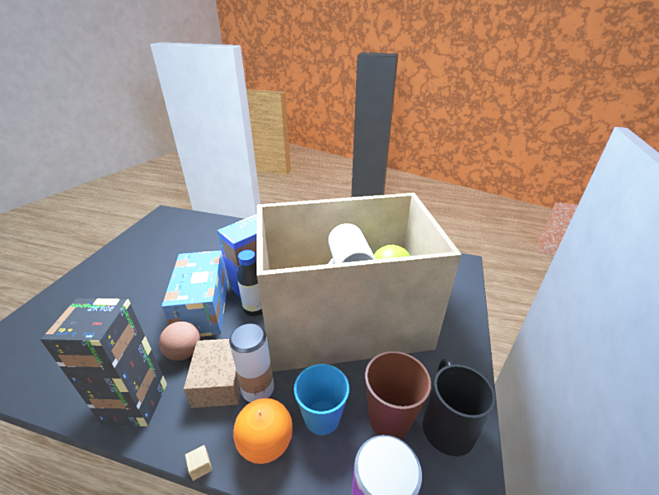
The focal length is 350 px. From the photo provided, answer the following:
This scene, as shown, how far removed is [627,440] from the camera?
49.2 cm

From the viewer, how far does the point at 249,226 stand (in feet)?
2.344

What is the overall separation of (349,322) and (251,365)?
0.166 m

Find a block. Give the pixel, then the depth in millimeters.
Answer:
(198, 463), 473 millimeters

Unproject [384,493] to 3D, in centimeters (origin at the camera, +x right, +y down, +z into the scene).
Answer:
(5.7, 25.8, 37.2)

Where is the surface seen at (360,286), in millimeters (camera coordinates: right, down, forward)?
(46, 59, 532)

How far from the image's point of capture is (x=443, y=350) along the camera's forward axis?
65.5 cm

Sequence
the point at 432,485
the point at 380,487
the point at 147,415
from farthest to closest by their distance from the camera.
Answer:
the point at 147,415, the point at 432,485, the point at 380,487

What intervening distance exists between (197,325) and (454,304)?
519mm

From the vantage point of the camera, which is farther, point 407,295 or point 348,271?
point 407,295

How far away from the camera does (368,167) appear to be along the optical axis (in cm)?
237.9

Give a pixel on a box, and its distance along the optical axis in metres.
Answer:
(212,375), 0.551 metres

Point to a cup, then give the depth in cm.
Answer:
[395,388], 55.0 cm

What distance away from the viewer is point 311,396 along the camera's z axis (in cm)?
55.6

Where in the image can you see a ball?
(179, 341)

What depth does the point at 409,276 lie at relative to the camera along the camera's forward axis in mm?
537

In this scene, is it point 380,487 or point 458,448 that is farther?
point 458,448

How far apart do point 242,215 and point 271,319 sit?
1730 millimetres

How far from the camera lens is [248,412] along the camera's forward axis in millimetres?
482

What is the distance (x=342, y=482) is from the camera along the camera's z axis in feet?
1.570

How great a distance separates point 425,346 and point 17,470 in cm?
156.7
